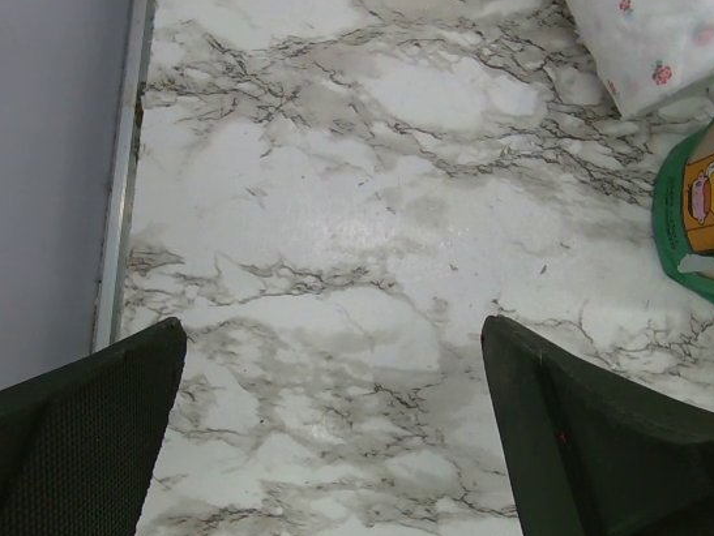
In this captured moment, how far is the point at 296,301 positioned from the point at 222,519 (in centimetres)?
15.1

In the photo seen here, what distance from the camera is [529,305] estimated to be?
0.318 m

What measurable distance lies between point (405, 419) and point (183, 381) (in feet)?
0.486

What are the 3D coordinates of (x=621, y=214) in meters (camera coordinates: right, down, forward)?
(0.164, -0.033, 0.314)

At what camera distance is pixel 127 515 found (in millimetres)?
111

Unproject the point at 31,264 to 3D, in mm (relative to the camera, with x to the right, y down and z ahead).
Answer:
(-203, -2, 317)

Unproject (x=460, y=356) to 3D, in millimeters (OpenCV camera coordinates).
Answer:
(65, 56, 321)

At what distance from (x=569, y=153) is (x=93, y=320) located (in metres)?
0.348

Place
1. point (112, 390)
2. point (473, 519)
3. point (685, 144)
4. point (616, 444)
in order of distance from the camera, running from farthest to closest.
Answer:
point (473, 519)
point (685, 144)
point (112, 390)
point (616, 444)

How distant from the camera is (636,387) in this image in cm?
9.2

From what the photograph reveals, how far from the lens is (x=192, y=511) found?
1.101 ft

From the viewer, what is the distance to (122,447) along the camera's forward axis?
0.355 ft

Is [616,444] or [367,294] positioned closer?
[616,444]

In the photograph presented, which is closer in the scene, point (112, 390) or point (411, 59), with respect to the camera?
point (112, 390)

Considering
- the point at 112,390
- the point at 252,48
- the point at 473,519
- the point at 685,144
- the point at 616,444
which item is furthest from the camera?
the point at 252,48

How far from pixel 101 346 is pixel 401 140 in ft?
0.818

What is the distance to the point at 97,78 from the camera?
1.162 feet

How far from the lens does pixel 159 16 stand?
13.80 inches

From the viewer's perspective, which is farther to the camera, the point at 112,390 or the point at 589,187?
the point at 589,187

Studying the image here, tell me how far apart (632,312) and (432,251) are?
0.418 ft

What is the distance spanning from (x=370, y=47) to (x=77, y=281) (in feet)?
0.845

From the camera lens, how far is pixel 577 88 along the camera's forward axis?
0.320m

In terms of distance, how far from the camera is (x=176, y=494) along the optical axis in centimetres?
33.7
